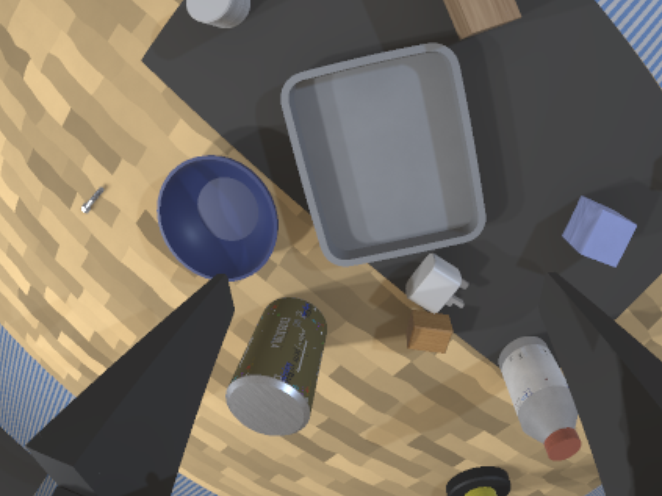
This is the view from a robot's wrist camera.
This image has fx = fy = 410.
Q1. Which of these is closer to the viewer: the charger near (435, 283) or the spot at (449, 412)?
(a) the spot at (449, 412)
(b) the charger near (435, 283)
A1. b

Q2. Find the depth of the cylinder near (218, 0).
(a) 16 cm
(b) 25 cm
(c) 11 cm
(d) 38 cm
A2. b

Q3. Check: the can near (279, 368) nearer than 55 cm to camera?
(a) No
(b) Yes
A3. b

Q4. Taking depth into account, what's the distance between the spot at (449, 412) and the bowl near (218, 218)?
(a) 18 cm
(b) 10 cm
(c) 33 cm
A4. c

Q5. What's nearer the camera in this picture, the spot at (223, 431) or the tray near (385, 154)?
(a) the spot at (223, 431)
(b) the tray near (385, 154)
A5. b

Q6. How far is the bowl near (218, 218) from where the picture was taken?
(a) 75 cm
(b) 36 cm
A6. b

